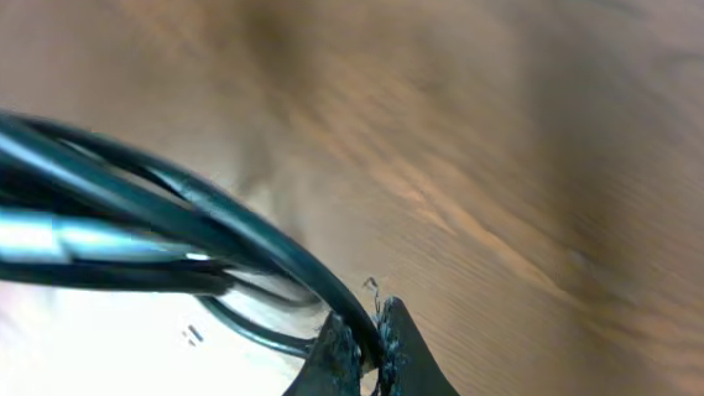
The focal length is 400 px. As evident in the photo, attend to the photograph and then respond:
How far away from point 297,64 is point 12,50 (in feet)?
0.762

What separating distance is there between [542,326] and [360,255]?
0.180 metres

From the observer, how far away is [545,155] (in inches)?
14.45

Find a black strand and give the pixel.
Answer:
[239,227]

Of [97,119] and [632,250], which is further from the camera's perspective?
[632,250]

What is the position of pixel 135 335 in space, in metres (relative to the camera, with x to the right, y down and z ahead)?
(-0.179, 0.114, 0.337)

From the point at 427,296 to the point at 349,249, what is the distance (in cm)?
8.1

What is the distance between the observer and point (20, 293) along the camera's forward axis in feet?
1.089

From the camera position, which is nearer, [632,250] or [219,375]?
[219,375]

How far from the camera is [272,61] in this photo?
35.2cm

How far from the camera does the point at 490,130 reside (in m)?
0.364

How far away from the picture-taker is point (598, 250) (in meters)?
0.368

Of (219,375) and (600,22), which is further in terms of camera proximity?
(600,22)

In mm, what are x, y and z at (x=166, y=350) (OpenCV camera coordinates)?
(-154, 127, 338)

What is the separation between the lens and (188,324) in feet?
1.116

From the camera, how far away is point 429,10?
0.364 metres

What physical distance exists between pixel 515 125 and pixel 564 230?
108mm

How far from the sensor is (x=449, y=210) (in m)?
0.359
